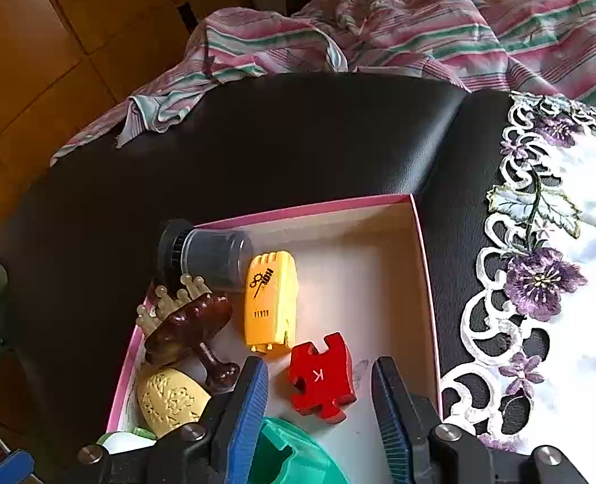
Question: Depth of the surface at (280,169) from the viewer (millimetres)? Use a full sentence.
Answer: The depth of the surface at (280,169) is 347 mm.

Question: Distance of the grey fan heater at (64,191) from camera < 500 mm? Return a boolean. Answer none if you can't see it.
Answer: none

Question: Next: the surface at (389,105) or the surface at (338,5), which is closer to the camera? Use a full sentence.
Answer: The surface at (389,105) and the surface at (338,5) differ in depth, and the closer of them is the surface at (389,105).

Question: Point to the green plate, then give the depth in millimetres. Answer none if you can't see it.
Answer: none

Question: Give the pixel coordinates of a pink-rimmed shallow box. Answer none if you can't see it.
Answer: (316,208)

